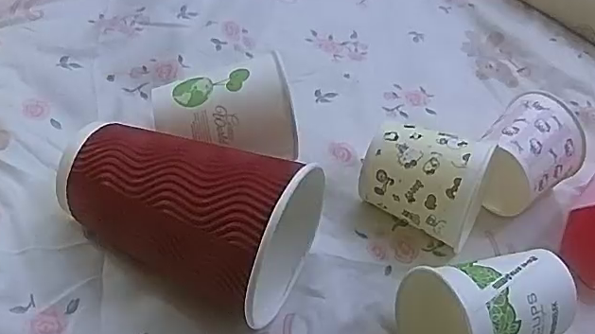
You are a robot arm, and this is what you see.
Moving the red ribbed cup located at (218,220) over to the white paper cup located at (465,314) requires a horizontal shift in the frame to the right.
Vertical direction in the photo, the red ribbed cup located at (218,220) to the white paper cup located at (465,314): down.
